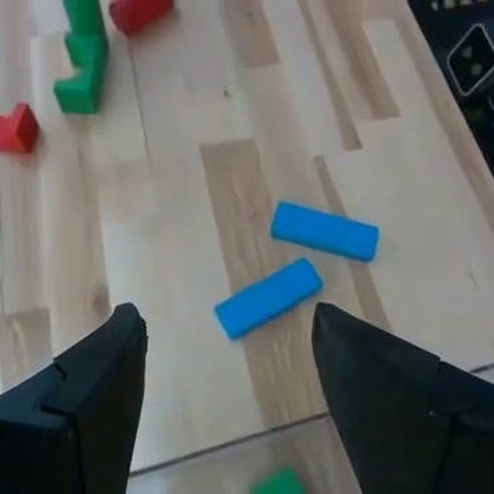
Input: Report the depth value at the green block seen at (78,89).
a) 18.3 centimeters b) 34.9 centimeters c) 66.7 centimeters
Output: b
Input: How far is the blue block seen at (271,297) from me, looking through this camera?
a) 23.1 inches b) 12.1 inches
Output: b
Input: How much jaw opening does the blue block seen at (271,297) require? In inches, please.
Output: 1.0 inches
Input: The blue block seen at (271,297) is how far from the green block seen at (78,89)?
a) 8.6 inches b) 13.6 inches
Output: a
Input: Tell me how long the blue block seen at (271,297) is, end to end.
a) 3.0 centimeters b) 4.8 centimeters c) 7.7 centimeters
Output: c
